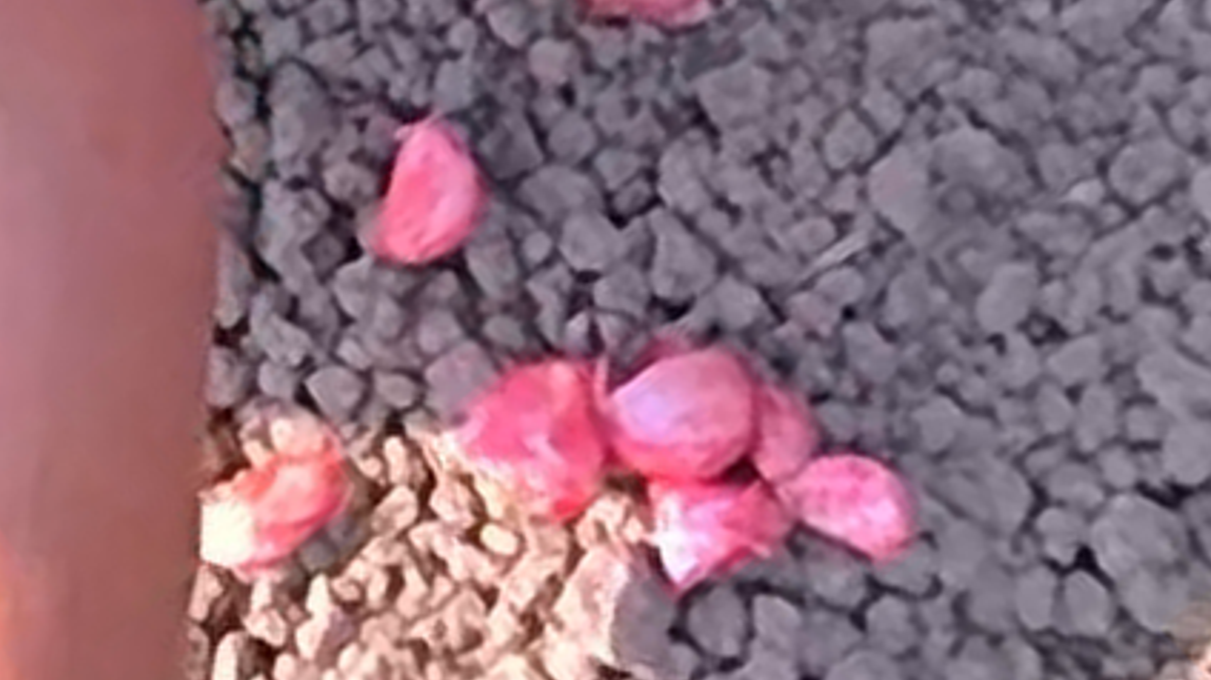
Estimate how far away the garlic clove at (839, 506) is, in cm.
45.5
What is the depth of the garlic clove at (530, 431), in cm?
45.4
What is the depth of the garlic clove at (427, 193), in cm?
47.5
